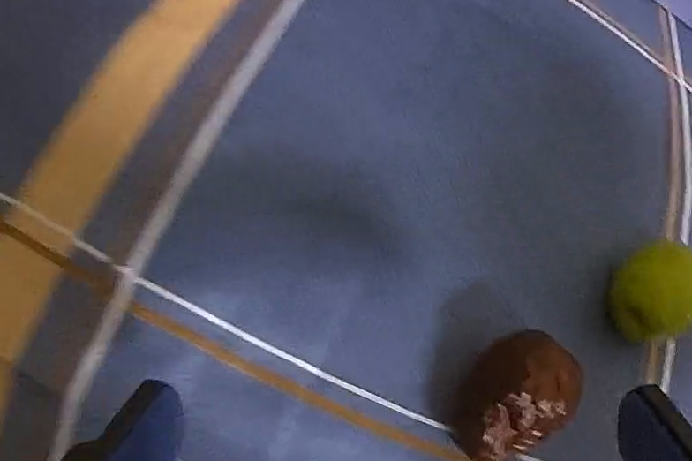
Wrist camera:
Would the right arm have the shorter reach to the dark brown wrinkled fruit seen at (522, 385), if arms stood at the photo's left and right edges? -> yes
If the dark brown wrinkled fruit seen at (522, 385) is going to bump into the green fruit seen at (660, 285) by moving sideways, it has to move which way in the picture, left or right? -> right
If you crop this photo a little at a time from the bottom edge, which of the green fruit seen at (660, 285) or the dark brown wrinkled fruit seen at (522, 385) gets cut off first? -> the dark brown wrinkled fruit
